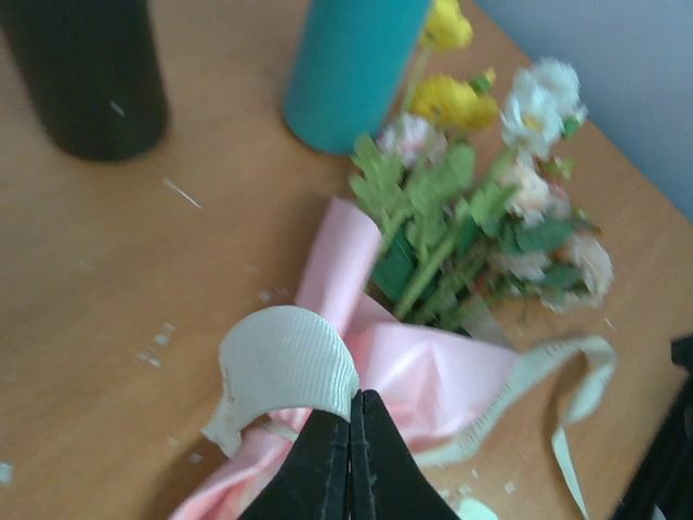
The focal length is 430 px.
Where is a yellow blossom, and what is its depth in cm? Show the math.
Location: (444, 100)
Endpoints: (416, 90), (495, 117)
Apparent size = √((495 - 416)² + (117 - 90)²) = 83 px
Real size ≈ 7.9 cm
Distance = focal length · real size / apparent size = 430 · 7.9 / 83 = 40.9 cm
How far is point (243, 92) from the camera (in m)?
0.408
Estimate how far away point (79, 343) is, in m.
0.288
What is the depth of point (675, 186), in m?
0.553
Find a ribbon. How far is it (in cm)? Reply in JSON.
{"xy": [292, 360], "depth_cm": 9.1}
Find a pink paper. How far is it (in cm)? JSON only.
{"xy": [436, 379], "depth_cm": 26.0}
